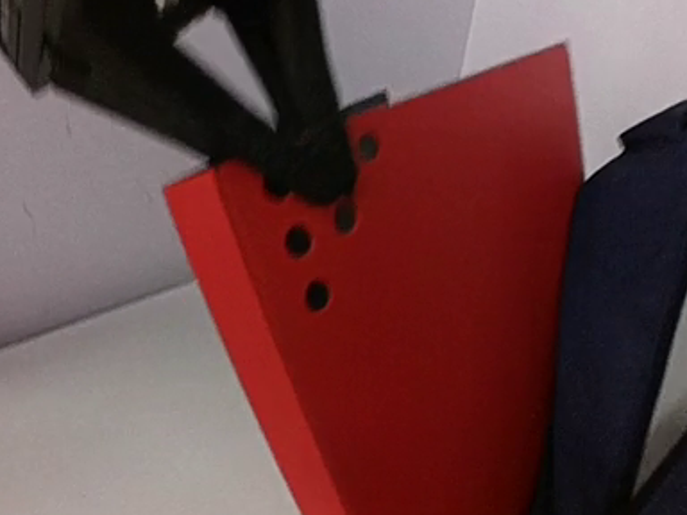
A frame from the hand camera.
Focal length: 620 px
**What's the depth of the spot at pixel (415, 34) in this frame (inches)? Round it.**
Roughly 26 in from the viewpoint.

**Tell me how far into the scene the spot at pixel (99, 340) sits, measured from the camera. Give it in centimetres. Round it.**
It's 52 cm away.

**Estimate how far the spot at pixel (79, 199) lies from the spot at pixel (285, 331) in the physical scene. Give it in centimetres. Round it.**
Around 43 cm, point to point.

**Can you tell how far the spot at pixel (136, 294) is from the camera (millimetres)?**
It's about 601 mm away.

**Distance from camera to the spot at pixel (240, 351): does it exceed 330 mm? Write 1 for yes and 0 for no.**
0

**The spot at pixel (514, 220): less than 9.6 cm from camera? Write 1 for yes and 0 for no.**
0

